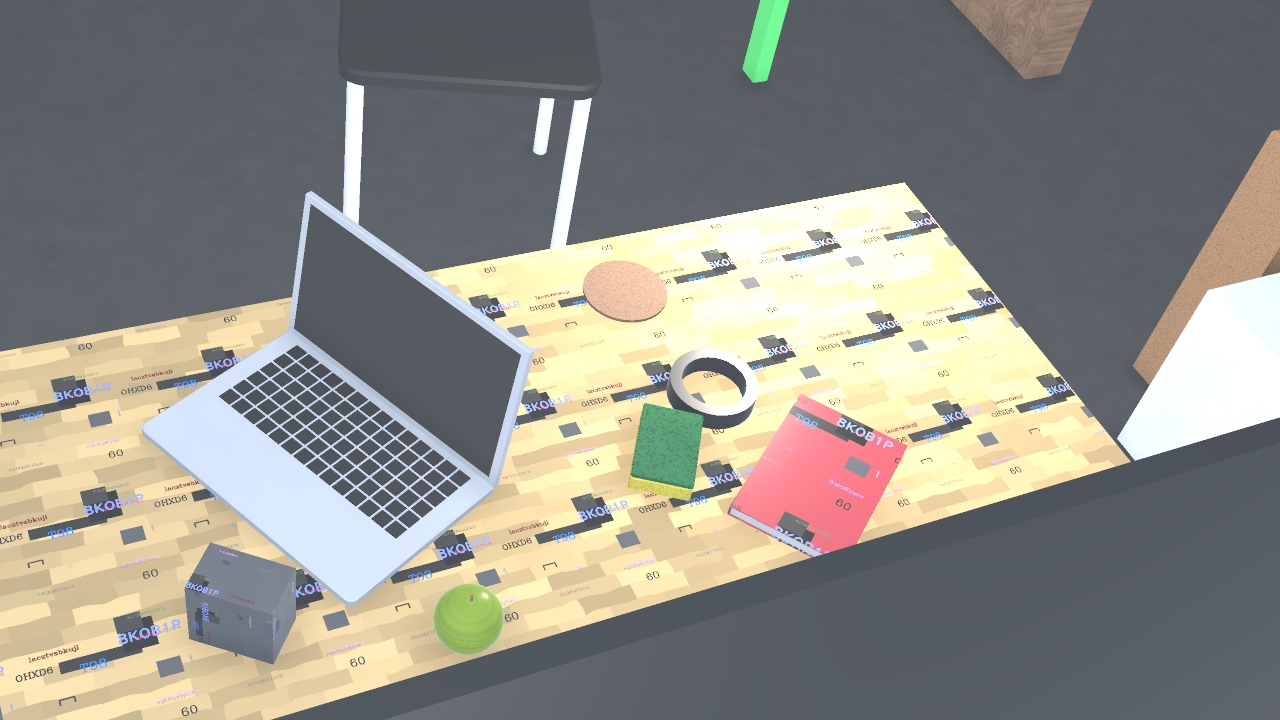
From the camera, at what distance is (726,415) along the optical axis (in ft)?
5.513

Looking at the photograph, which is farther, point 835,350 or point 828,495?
point 835,350

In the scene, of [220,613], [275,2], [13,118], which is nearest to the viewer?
[220,613]

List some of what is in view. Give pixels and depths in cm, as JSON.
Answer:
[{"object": "box", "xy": [241, 603], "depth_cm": 134.0}]

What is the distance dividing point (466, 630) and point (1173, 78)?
9.487ft

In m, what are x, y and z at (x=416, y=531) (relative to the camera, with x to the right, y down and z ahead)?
(-0.227, 0.175, 1.516)

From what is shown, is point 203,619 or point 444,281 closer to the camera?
point 203,619

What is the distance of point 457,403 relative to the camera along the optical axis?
60.98 inches

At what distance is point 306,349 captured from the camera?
1.659m

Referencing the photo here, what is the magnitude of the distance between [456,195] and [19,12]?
3.379 ft

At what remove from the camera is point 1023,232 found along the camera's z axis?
3.168m

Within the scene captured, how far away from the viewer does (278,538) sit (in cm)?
148.2

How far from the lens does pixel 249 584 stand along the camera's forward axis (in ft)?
4.444

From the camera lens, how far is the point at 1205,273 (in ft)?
8.889

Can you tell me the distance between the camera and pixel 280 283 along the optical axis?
2.704m

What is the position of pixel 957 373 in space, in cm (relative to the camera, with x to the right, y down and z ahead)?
(38.9, 1.7, 182.5)

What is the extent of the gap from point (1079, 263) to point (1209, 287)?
44.1cm

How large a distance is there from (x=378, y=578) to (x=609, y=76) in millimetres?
2029
